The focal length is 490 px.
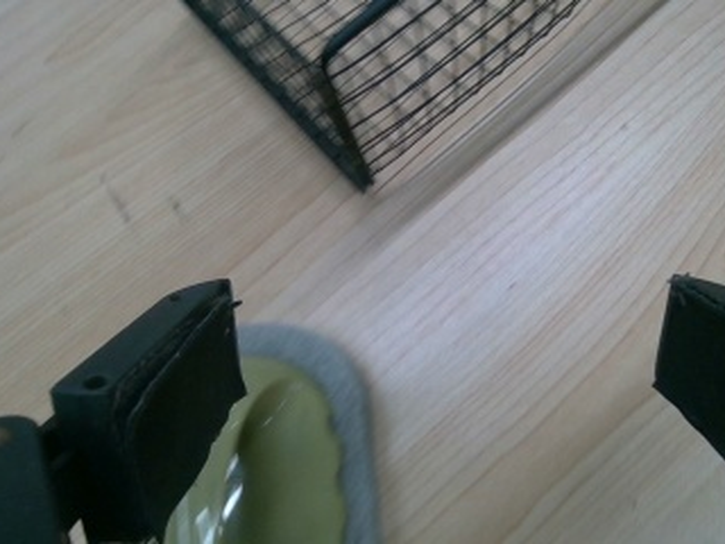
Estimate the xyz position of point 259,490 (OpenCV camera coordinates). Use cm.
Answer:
(-3.5, 7.5, 17.1)

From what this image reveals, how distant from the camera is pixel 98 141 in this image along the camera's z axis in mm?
239

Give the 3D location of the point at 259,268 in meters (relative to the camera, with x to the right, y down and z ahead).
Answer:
(-0.042, -0.001, 0.205)

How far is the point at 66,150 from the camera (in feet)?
0.79

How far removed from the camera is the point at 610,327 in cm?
17.1

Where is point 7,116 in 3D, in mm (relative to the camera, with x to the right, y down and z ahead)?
(-175, -77, 255)

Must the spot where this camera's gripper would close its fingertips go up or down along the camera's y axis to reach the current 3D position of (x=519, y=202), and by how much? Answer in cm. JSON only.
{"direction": "up", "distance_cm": 3.5}

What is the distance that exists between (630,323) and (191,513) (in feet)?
0.54

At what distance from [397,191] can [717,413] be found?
0.470 ft

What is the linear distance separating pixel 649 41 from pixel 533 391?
0.15 m

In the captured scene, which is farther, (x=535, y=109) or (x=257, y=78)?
(x=257, y=78)

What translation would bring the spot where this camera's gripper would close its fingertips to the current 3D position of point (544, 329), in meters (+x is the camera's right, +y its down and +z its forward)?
(0.049, 0.014, 0.063)

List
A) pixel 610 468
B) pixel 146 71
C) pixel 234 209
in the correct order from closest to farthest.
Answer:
pixel 610 468 < pixel 234 209 < pixel 146 71

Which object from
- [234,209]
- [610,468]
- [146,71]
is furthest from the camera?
[146,71]

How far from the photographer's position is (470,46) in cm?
20.6

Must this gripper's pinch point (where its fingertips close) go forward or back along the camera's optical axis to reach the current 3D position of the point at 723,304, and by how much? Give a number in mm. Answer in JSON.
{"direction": "back", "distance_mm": 37}

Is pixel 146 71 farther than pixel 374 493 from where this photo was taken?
Yes

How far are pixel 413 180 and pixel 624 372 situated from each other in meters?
0.11

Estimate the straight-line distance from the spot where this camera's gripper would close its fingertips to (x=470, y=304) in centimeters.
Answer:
7.5

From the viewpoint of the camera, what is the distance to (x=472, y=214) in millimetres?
193

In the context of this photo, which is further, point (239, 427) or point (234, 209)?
point (234, 209)

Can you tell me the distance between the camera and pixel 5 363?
0.21 m

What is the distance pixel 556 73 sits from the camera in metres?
0.20

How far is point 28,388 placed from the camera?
0.21 meters

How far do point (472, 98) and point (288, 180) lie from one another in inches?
3.37

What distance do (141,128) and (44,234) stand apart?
0.07 m

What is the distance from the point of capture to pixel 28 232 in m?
0.23
